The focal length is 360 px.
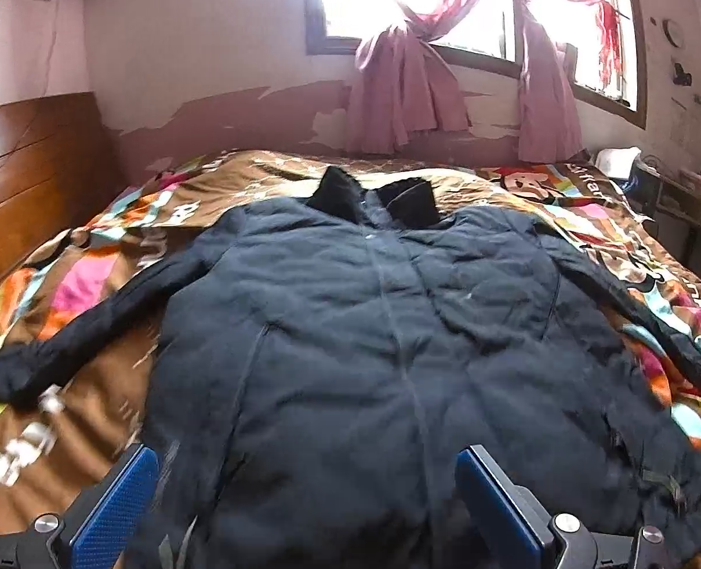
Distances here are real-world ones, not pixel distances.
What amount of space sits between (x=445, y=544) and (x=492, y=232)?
470 millimetres

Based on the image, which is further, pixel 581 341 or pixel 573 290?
pixel 573 290

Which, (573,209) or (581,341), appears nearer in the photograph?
(581,341)

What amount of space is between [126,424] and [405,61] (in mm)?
1386

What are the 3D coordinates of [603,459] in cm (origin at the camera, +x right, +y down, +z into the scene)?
(20.0, 11.9, 19.8)

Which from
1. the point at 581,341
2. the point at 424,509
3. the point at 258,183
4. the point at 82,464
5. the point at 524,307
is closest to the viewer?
the point at 424,509

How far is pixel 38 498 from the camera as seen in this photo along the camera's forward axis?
167 millimetres

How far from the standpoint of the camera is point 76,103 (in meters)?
0.897

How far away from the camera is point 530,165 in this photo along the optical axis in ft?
4.485

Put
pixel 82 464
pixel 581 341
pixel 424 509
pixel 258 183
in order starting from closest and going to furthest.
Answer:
pixel 424 509
pixel 82 464
pixel 581 341
pixel 258 183

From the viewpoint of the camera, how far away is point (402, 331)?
13.36 inches

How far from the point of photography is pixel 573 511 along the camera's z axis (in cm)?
15.4

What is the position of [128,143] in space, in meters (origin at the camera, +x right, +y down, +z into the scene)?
(-0.886, -0.638, 1.205)

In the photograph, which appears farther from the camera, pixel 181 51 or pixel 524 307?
pixel 181 51

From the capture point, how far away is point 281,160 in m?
1.051

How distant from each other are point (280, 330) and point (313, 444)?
0.424 ft

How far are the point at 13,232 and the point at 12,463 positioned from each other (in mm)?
764

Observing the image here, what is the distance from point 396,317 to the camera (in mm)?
359

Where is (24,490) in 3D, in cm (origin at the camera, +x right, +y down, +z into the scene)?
(-27.3, 16.1, 16.6)

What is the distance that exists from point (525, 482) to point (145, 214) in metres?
0.908

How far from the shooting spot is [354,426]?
224mm

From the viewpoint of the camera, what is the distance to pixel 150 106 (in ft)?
3.786

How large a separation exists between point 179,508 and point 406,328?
25.5cm
